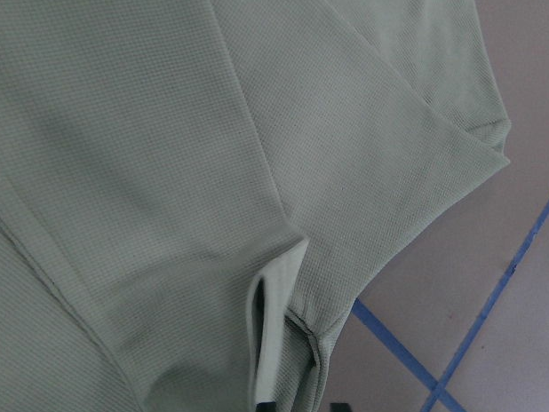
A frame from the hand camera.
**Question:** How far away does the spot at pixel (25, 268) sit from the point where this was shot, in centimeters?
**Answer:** 19.7 centimeters.

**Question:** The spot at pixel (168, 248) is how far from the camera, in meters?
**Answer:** 0.226 meters.

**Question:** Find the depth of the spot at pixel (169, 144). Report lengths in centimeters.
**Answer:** 22.1 centimeters.

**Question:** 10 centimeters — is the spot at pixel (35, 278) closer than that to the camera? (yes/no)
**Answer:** No.

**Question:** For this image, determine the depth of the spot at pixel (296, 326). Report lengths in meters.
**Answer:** 0.268 meters.

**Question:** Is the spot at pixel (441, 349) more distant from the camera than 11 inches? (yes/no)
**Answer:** Yes.

